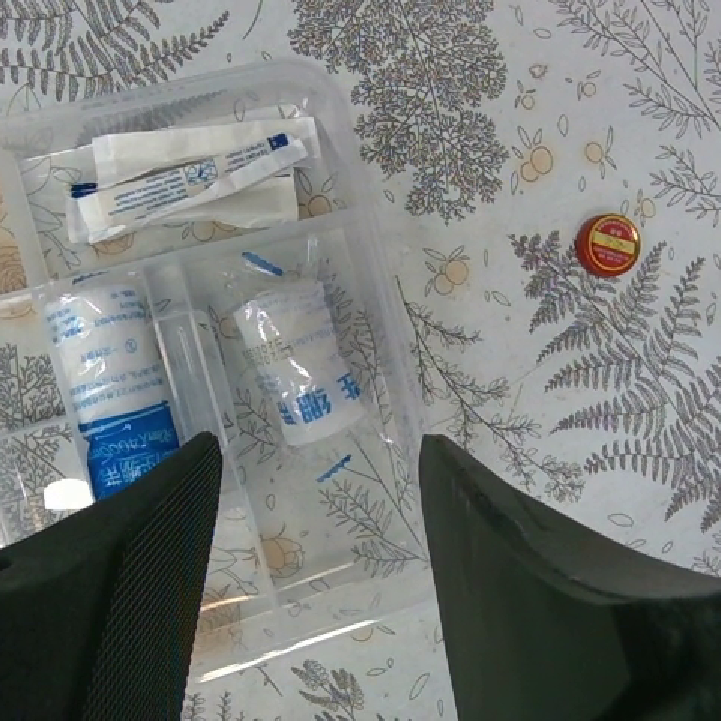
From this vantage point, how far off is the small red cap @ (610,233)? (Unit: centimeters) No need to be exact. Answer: around 27cm
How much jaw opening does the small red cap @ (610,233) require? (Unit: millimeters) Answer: around 27mm
